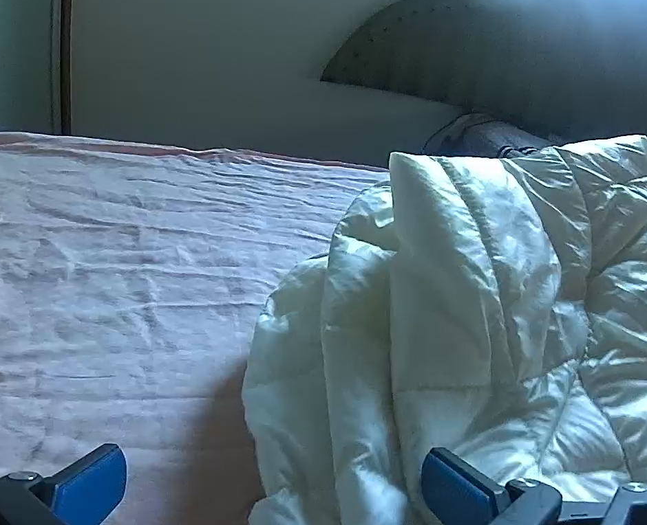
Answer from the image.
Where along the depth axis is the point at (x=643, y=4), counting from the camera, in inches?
44

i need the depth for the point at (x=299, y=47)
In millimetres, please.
1293

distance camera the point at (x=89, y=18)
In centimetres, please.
122

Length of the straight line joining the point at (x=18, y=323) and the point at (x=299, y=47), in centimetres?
121

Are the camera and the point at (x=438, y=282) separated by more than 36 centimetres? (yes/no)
no

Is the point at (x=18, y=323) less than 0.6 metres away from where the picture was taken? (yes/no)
yes

